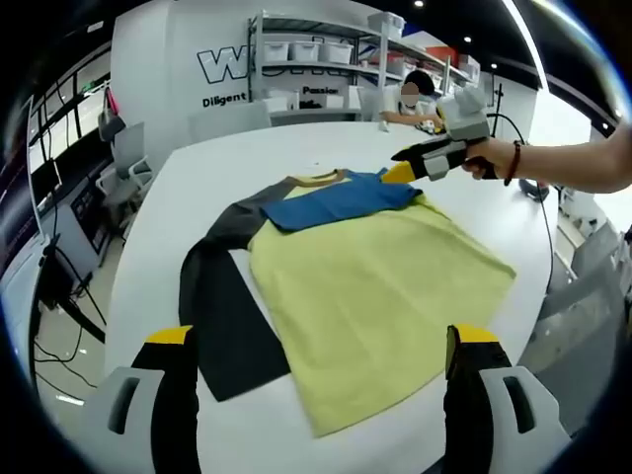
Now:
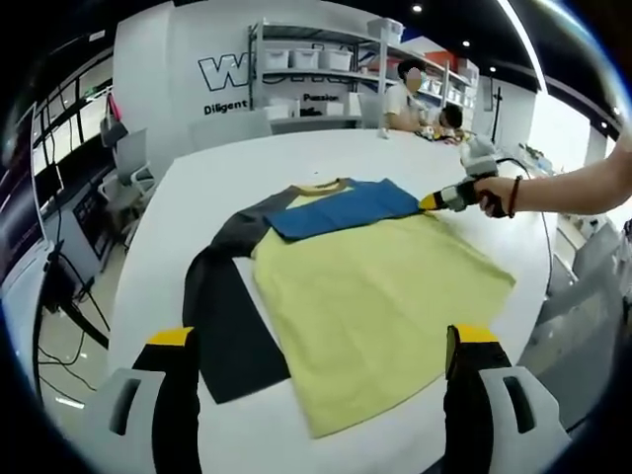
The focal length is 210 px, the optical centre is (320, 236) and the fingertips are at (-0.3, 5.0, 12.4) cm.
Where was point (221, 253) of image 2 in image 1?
[217, 245]
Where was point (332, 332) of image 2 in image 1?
[332, 326]
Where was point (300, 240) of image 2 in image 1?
[297, 231]
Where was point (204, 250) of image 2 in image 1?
[199, 242]
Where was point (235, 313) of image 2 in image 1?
[232, 307]
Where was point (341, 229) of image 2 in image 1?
[339, 220]
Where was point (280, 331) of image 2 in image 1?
[280, 325]
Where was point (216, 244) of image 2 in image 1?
[212, 236]
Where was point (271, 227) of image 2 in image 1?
[267, 219]
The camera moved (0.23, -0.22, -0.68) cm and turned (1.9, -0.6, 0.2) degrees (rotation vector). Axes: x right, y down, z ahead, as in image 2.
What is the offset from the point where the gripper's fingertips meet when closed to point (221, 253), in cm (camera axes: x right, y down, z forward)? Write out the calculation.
Match in image 1: (217, 245)
Lens distortion: small
With the camera's turn undone = (217, 245) rotated by (-1.9, 0.6, -0.2) degrees = (220, 252)
Disparity in x = 220 - 221 = -1 px, too small to triangulate
Depth ≈ 28.1 cm
Right of the camera ≈ -14.4 cm
Down from the camera ≈ 2.4 cm
Offset = (right, down, depth) - fingertips = (-14.4, 2.4, 28.1) - (-0.3, 5.0, 12.4) = (-14.1, -2.6, 15.7) cm
Between the fingers? no
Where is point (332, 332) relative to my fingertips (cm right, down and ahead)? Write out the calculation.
Match in image 1: (332, 326)
Lens distortion: small
With the camera's turn undone = (332, 326) rotated by (-1.9, 0.6, -0.2) degrees = (335, 334)
Disparity in x = 335 - 332 = 3 px, too small to triangulate
Depth ≈ 20.5 cm
Right of the camera ≈ 1.2 cm
Down from the camera ≈ 10.1 cm
Offset = (right, down, depth) - fingertips = (1.2, 10.1, 20.5) - (-0.3, 5.0, 12.4) = (1.5, 5.1, 8.1) cm
Between the fingers? no
